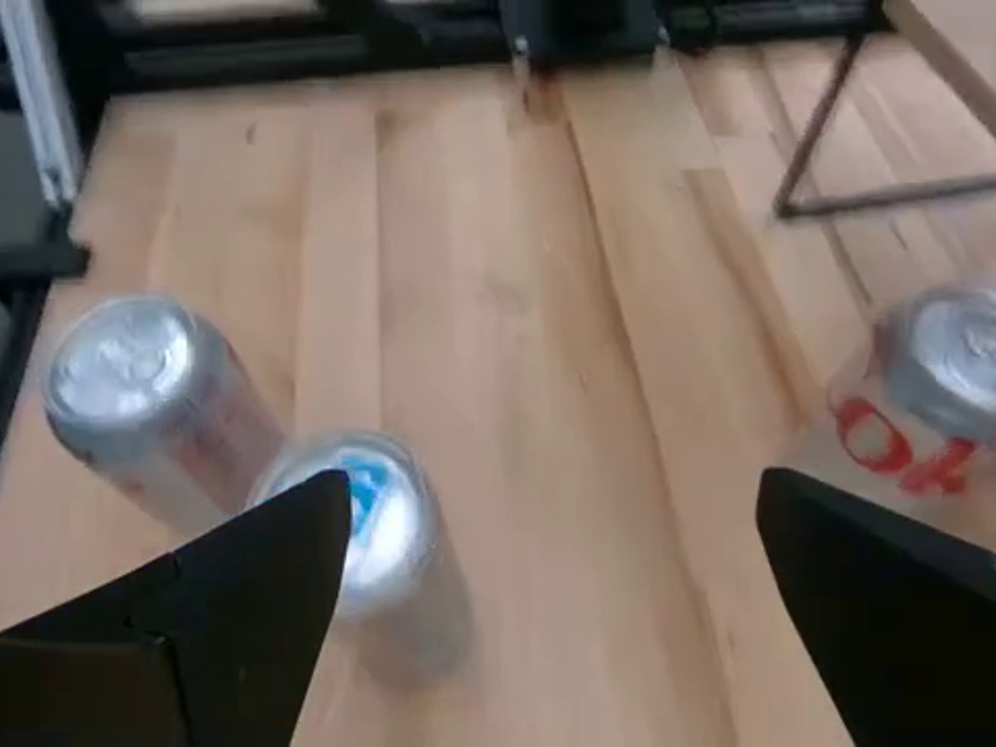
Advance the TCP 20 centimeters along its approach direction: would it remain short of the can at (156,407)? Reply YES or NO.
NO.

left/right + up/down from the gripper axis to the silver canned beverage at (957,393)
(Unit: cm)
right by 13.9; down by 2.6

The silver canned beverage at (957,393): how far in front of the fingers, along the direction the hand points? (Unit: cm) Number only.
10.7

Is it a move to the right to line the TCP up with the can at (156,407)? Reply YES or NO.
NO.

